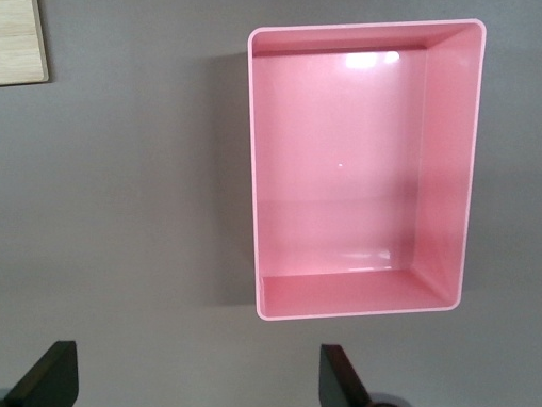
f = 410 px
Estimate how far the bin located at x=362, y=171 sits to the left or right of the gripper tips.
right by 19.0 centimeters
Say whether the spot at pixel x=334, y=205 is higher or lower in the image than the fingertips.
higher
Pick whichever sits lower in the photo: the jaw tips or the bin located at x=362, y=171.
the jaw tips
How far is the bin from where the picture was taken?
about 54.2 centimeters
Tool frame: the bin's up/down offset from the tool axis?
up by 5.6 centimeters
